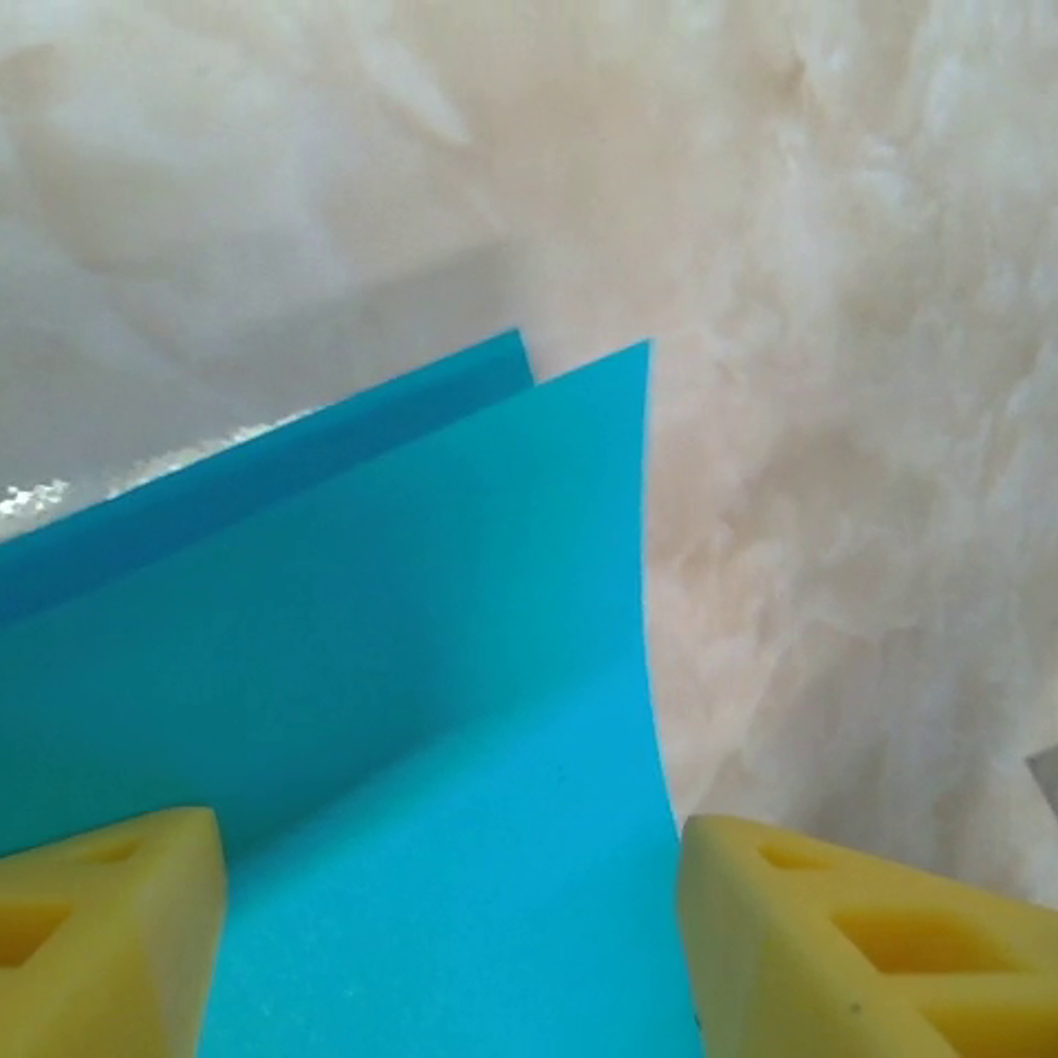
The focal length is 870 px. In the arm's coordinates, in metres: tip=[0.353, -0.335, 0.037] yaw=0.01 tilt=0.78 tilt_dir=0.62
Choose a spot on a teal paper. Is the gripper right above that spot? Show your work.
Teal paper: at (353, 633)
Going straight down, the gripper lands at: (335, 796)
Gap right in the image ≈ 0.003 m
Gap up in the image ≈ 0.021 m
Image right, in the arm's axes = (cos(yaw), sin(yaw)) = (cos(0.01), sin(0.01)) = (1.000, 0.010)
Image up, in the arm's axes = (-sin(yaw), cos(yaw)) = (-0.010, 1.000)
Move = gap right × image right + gap up × image up = 0.003 × (1.000, 0.010) + 0.021 × (-0.010, 1.000) = (0.003, 0.021) m
New position = tip + move = (0.353, -0.335) + (0.003, 0.021) = (0.356, -0.314) m
Distance to move = √(0.003² + 0.021²) = 0.021 m
Lined up (within 0.02 m)? 0.021 ≥ 0.02, so no
